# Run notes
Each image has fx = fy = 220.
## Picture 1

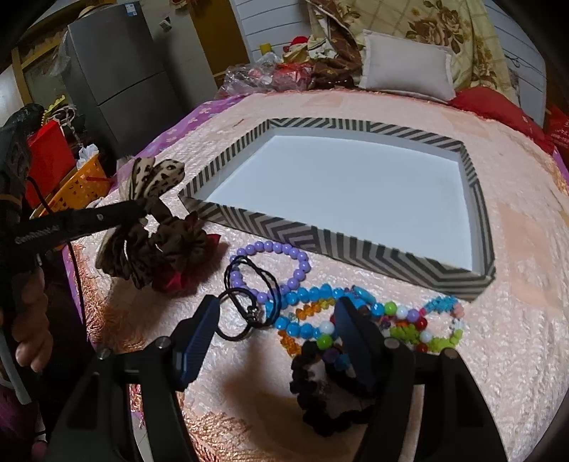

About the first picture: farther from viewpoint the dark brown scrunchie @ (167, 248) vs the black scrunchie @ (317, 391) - The dark brown scrunchie.
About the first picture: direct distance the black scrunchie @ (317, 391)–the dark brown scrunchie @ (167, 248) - 15.5 cm.
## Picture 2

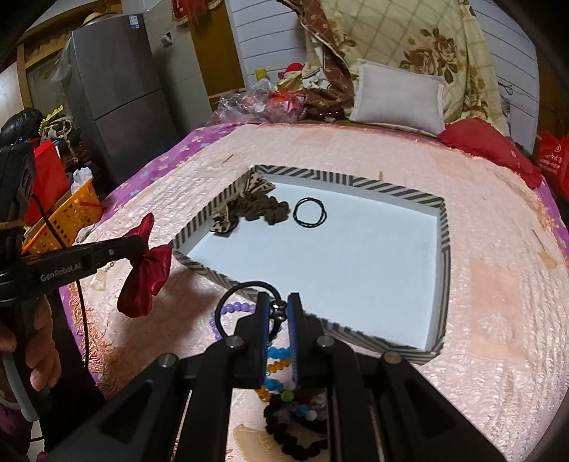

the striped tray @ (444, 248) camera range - 19.3 cm.
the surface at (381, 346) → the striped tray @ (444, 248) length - 14.0 cm.
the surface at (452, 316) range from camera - 16.4 cm.
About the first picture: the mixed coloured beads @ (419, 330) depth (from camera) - 11.3 cm.
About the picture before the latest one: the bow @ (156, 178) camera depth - 18.0 cm.
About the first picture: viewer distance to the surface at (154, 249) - 16.6 cm.
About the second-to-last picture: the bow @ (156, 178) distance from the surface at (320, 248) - 16.5 cm.
